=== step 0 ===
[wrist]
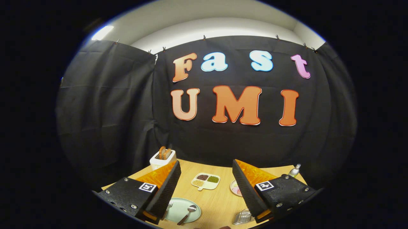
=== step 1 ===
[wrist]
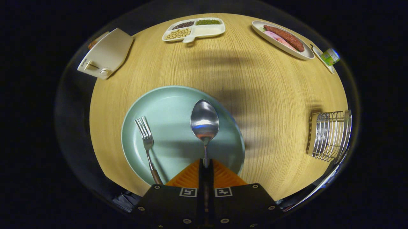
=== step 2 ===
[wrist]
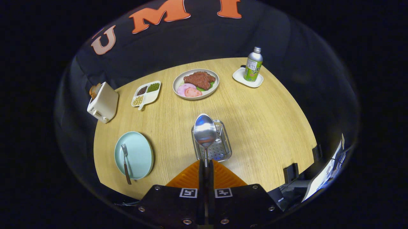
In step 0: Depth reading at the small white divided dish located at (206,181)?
Approximately 54.9cm.
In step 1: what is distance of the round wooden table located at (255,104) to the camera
Approximately 16.5cm.
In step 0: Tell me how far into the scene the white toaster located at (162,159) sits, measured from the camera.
Approximately 56.9cm.
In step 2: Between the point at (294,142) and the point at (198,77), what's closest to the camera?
The point at (294,142).
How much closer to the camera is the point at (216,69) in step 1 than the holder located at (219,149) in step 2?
11.9cm.
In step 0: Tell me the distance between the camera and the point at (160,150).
Approximately 59.3cm.
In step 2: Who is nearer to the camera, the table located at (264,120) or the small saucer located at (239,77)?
The table.
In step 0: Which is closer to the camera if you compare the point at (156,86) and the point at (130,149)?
The point at (130,149).
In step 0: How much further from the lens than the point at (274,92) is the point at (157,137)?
Approximately 44.6cm.
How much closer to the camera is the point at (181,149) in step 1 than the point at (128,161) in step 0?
61.1cm.
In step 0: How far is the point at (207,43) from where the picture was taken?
Approximately 74.2cm.
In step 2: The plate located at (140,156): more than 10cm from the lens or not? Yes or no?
Yes.
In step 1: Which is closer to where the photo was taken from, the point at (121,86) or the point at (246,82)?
The point at (246,82).
